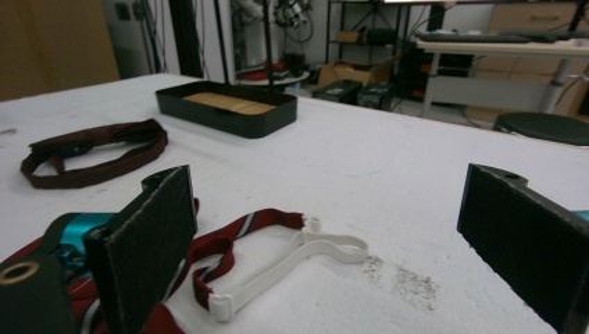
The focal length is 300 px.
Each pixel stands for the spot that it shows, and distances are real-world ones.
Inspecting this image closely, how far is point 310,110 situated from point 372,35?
2.657 m

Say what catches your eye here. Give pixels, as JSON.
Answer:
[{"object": "white clasp band", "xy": [285, 265]}, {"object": "wooden floor", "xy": [229, 106]}]

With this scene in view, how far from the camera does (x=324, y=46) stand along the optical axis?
3.362 meters

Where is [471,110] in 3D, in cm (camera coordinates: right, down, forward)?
(136.3, -42.9, 231.2)

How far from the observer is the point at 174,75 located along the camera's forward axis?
677 millimetres

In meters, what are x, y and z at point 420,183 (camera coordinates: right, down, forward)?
(0.111, 0.015, 0.267)

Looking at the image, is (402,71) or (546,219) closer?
(546,219)

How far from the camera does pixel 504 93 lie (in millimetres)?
1596

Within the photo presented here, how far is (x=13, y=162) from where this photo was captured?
1.004 feet

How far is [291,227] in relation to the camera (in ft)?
0.696

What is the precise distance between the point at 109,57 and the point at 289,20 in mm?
1724

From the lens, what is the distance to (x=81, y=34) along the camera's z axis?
1.687m

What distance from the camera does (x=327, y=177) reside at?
27.6 cm

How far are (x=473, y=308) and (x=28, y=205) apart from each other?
0.318m

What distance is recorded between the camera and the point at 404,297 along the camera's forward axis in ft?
0.529

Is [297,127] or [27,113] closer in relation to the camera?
[297,127]

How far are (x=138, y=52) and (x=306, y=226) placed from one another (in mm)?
2427

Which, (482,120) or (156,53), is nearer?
(156,53)
